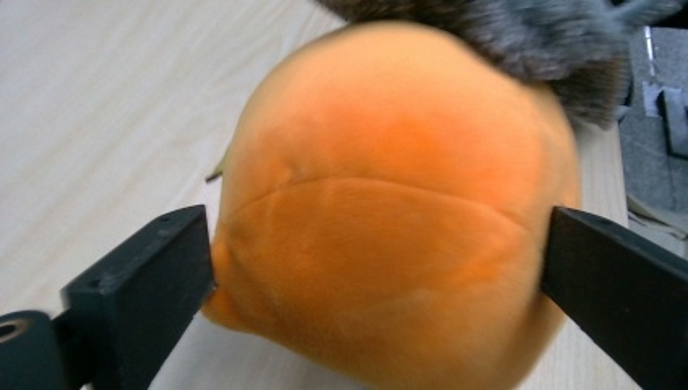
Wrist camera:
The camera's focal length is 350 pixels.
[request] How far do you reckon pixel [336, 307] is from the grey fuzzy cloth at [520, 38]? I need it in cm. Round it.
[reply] 9 cm
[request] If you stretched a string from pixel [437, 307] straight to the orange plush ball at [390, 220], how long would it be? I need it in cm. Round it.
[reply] 2 cm
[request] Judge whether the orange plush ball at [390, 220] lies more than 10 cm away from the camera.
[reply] no
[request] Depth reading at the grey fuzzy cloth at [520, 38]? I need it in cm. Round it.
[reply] 10 cm
